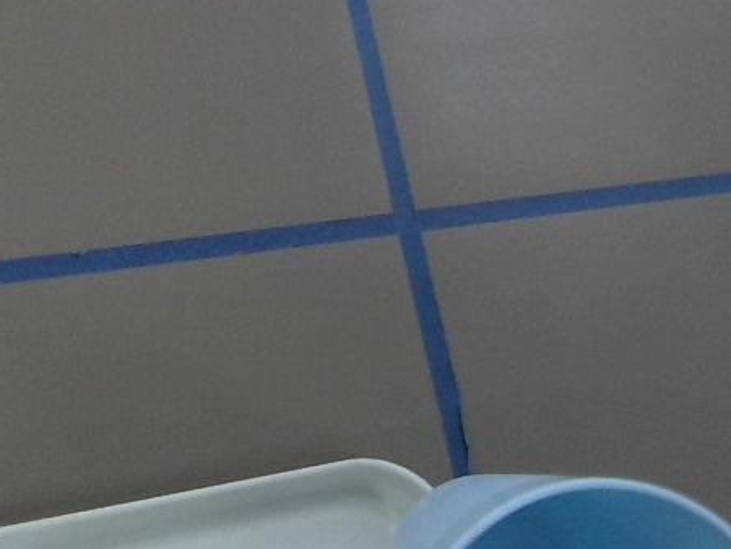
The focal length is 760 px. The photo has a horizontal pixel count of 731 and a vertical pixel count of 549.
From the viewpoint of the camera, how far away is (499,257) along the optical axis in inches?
14.39

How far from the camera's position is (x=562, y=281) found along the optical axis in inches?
14.41

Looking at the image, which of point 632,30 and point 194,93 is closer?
point 194,93

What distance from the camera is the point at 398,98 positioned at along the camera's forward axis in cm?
39.2

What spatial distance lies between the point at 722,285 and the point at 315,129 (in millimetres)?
216

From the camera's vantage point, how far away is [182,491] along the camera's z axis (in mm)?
300

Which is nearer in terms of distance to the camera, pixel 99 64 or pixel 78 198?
pixel 78 198

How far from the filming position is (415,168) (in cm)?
37.7

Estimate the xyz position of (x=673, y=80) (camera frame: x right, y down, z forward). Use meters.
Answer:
(0.174, -0.110, 0.428)

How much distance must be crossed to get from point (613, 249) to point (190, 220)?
0.676 feet

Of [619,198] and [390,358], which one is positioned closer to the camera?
[390,358]

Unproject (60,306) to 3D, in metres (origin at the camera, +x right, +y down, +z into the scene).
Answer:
(-0.130, 0.014, 0.320)

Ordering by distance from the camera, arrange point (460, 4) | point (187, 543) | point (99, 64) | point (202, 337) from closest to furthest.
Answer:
point (187, 543) < point (202, 337) < point (99, 64) < point (460, 4)

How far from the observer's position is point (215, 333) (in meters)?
0.327

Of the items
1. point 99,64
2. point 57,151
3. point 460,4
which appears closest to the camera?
point 57,151

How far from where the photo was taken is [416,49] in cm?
40.6

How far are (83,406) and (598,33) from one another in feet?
1.111

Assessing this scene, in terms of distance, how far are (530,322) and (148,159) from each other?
0.195 meters

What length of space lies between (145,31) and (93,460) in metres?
0.215

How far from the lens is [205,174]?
35.5cm

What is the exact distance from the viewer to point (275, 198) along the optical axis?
0.357 m

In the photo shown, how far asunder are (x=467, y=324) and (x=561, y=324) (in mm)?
46

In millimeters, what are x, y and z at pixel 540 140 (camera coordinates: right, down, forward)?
(91, -70, 396)
